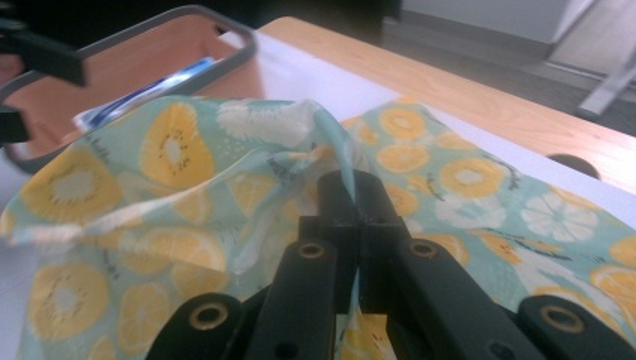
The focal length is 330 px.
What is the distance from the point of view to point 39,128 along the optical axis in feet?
1.344

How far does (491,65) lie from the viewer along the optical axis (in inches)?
57.08

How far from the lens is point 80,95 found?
1.402 feet

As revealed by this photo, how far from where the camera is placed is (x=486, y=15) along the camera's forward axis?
1.500 meters

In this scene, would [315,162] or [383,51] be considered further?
[383,51]

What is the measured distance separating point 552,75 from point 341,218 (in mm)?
1666

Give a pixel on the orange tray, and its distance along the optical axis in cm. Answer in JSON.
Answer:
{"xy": [227, 39], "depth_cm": 45.0}

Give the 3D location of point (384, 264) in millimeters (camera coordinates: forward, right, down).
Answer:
(77, 16, 20)

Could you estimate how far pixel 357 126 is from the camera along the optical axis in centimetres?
34.6

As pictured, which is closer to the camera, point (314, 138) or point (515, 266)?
point (314, 138)

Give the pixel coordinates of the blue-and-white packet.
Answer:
[141,93]

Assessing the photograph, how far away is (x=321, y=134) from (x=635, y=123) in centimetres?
151.0

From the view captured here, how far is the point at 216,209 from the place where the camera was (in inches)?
6.35

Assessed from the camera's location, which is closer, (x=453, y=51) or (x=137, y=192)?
(x=137, y=192)

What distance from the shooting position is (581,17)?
60.25 inches

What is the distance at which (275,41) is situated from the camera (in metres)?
0.537

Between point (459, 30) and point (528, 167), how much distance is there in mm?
1589

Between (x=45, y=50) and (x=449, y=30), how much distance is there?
5.919 feet

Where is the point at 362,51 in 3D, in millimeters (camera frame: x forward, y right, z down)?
(514, 71, -202)
